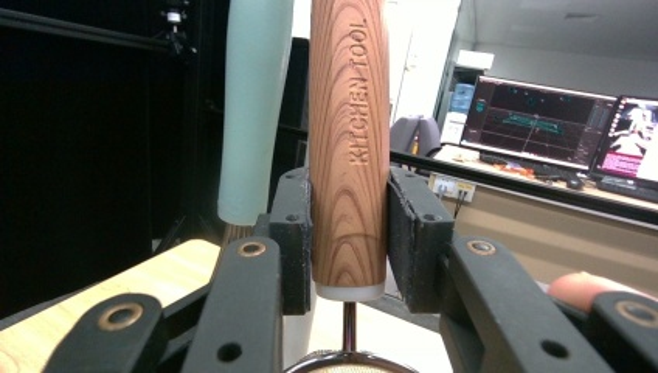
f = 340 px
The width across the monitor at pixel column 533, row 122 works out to thirteen inches.
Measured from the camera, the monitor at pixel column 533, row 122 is sixty-two inches away.
